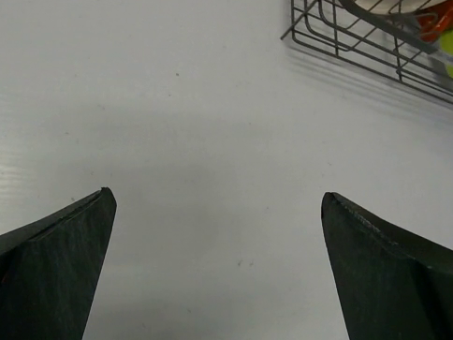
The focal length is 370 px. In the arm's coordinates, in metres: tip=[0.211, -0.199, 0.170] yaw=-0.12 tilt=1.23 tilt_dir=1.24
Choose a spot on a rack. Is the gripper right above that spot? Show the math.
Rack: pixel (332, 25)
Spot straight below the gripper: (116, 228)
Error right in the image ≈ 0.202 m
Error up in the image ≈ 0.230 m
Image right, in the arm's axes = (cos(yaw), sin(yaw)) = (cos(-0.12), sin(-0.12)) = (0.993, -0.120)
Image up, in the arm's axes = (-sin(yaw), cos(yaw)) = (0.120, 0.993)
Move = error right × image right + error up × image up = 0.202 × (0.993, -0.120) + 0.230 × (0.120, 0.993) = (0.228, 0.204) m
New position = tip + move = (0.211, -0.199) + (0.228, 0.204) = (0.439, 0.005) m
Distance to move = √(0.228² + 0.204²) = 0.306 m
Lined up (within 0.02 m)? 0.306 ≥ 0.02, so no
